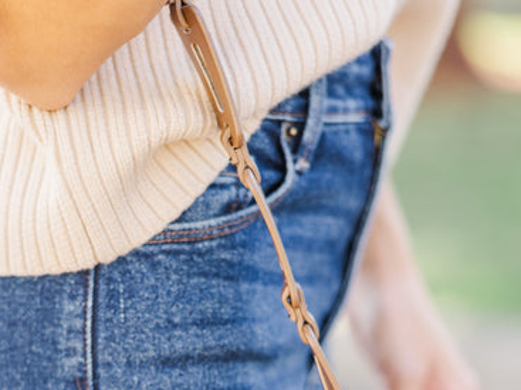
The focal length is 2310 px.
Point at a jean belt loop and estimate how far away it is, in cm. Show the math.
Pixel: (313, 124)
Opposite edges: (303, 170), (322, 75)
Apparent size = sqrt((322 - 303)^2 + (170 - 75)^2) = 97 px
Actual size: about 4.7 cm
Distance from the camera = focal length * actual size / apparent size = 2310 * 4.7 / 97 = 111.9 cm
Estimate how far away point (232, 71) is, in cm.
107.4
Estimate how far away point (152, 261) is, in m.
1.081
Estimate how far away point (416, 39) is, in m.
1.306
